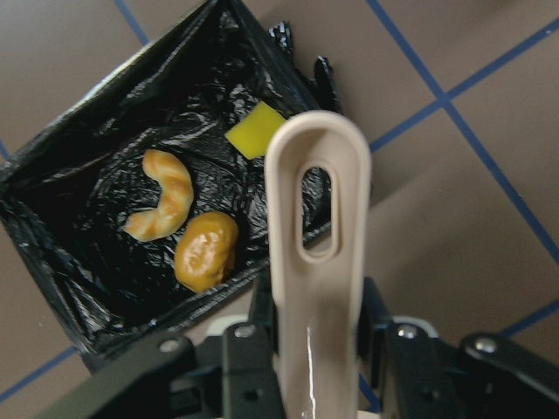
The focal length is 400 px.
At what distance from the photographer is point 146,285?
1.529 feet

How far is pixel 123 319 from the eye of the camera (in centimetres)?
45.3

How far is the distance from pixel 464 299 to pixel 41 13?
611mm

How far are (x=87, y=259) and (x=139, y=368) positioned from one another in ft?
1.419

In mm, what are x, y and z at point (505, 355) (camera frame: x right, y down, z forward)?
(54, 36, 97)

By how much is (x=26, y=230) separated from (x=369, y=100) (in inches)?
16.28

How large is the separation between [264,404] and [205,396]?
1.21 inches

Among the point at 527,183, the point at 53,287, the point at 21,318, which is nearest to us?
the point at 527,183

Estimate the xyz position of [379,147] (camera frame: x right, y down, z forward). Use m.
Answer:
(0.102, -0.065, 0.430)

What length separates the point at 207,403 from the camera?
10.4 centimetres

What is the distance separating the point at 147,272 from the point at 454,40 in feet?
1.388

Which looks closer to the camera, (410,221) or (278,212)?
(278,212)

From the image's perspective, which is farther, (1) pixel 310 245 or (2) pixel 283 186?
(1) pixel 310 245

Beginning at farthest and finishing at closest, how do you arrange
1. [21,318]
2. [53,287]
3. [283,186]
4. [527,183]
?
1. [21,318]
2. [53,287]
3. [527,183]
4. [283,186]

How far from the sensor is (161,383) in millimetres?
94

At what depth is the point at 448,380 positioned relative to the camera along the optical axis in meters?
0.086

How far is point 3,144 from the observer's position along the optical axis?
1.703 ft

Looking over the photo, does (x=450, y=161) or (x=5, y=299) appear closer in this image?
(x=450, y=161)

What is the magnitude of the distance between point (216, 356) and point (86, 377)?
0.470 metres

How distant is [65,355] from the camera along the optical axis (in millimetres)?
494

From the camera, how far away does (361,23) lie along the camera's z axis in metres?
0.444

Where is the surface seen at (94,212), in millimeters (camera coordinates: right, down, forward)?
(-226, 6, 484)

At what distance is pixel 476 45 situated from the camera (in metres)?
0.420
